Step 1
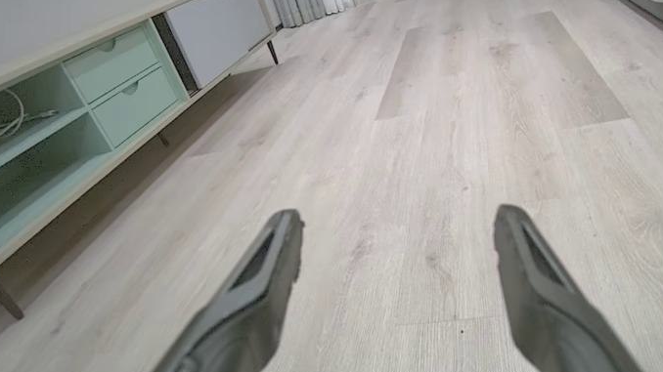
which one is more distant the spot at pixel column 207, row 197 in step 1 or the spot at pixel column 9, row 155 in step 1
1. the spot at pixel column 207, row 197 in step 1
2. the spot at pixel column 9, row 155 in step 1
1

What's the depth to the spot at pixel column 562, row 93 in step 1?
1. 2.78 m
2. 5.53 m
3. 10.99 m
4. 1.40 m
4

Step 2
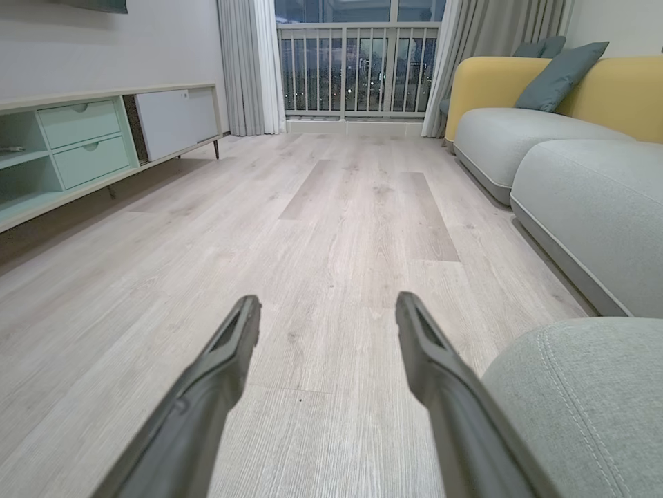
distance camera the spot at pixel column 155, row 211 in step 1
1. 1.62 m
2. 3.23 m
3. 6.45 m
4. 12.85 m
1

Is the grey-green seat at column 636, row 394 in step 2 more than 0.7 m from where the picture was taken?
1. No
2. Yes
1

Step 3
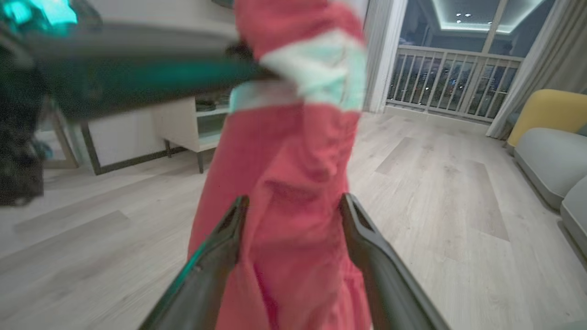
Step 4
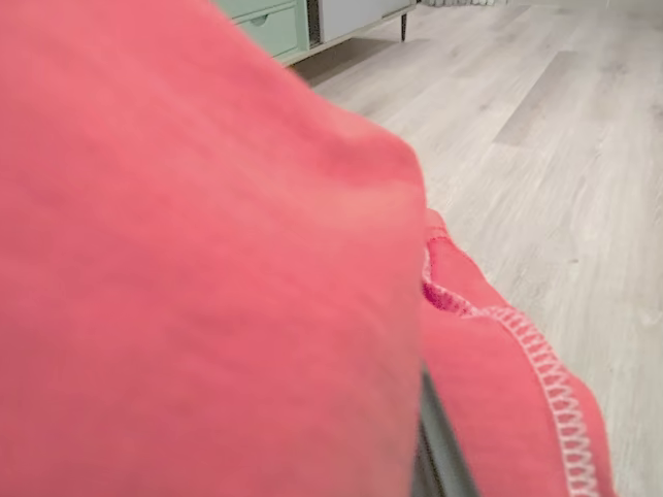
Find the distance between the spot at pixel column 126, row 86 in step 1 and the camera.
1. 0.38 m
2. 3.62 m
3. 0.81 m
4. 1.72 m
4

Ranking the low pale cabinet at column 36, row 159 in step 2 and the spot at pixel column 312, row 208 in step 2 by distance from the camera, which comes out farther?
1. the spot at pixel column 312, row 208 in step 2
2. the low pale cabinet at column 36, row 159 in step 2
1

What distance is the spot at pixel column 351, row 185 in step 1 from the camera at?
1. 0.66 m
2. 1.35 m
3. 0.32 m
2

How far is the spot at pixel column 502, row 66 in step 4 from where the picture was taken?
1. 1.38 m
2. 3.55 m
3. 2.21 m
3

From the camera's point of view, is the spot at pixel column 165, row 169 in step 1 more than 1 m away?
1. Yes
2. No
1

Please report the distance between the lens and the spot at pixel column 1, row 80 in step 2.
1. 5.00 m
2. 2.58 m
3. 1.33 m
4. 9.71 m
3

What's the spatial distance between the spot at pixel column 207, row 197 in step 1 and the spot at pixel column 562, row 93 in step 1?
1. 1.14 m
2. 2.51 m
1

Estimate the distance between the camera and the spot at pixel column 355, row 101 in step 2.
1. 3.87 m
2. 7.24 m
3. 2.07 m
1

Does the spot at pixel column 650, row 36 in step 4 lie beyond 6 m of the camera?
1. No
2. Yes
1

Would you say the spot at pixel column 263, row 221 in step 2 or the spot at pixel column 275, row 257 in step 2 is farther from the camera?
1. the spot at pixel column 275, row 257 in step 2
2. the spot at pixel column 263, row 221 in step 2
2

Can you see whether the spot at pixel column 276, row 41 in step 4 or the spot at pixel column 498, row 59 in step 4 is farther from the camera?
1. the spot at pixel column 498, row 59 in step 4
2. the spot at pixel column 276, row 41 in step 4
1

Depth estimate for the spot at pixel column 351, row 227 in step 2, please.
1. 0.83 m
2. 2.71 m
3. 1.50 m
3

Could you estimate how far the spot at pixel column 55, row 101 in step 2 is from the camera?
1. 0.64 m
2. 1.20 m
2

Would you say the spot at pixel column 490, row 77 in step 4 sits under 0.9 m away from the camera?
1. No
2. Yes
1

